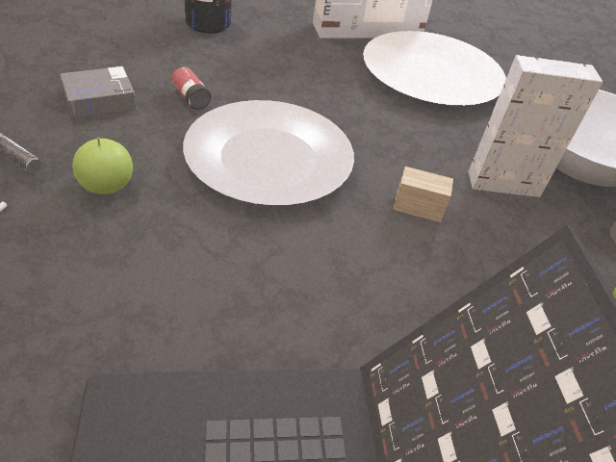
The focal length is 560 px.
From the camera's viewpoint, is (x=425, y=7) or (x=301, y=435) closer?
(x=301, y=435)

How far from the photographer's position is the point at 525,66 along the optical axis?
624 mm

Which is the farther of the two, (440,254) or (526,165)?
(526,165)

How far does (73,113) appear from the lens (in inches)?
29.07

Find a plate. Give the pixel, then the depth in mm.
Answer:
(434,67), 952 mm

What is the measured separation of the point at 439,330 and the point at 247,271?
0.727ft

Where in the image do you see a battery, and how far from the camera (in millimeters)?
[191,88], 773 millimeters

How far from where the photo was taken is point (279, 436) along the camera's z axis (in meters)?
0.459

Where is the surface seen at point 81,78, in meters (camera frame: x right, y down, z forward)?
(-0.306, -0.206, 0.763)

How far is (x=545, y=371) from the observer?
37.0 centimetres

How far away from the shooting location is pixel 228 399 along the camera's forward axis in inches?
18.77

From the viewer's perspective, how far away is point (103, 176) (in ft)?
2.010

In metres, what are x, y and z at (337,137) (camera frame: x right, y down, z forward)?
(0.039, -0.126, 0.756)

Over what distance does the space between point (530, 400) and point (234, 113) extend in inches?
21.40

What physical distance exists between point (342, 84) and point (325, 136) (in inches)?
6.50

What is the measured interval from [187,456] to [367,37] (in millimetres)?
796

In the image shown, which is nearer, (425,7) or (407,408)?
(407,408)

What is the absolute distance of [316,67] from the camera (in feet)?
2.997

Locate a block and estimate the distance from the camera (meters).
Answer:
(423,193), 0.663 meters

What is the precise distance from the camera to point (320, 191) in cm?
67.4
